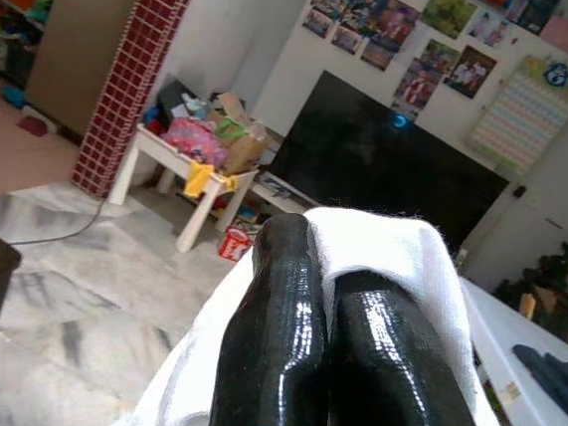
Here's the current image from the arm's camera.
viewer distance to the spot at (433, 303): 0.070 m.
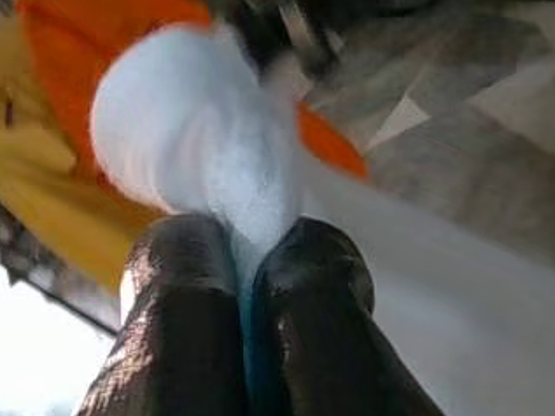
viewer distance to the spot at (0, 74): 0.878 m.
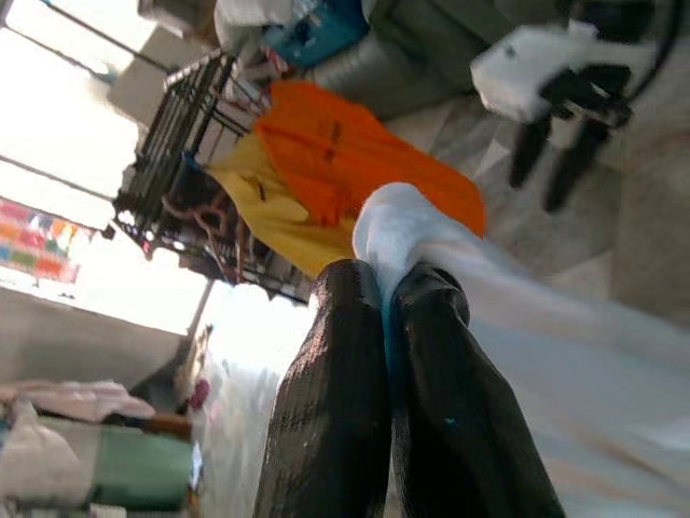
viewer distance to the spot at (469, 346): 0.066 m.
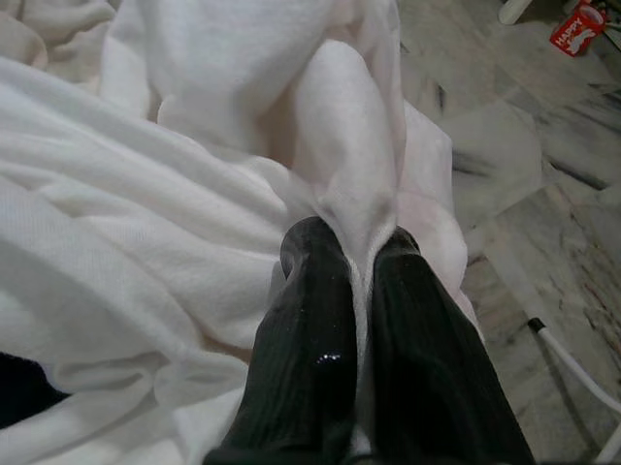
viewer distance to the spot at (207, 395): 0.096 m.
